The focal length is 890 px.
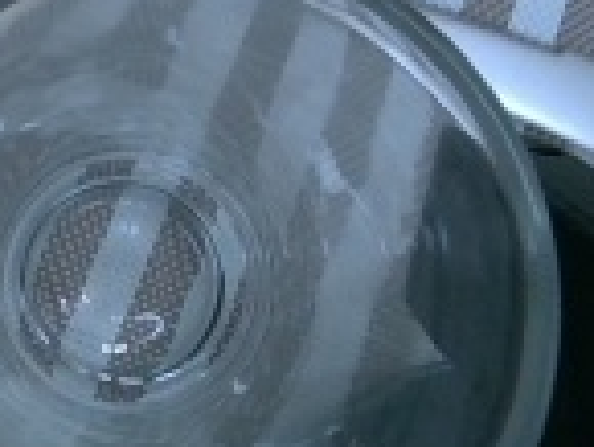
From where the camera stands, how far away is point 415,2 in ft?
0.684

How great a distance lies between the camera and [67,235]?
173 millimetres

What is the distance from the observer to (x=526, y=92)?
0.701ft

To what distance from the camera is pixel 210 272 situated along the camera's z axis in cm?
17.9

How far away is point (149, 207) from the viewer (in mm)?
177

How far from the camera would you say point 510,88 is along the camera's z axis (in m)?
0.213

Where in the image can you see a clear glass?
(190, 280)

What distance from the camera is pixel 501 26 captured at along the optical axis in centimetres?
21.6

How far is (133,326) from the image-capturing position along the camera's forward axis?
17.6 centimetres
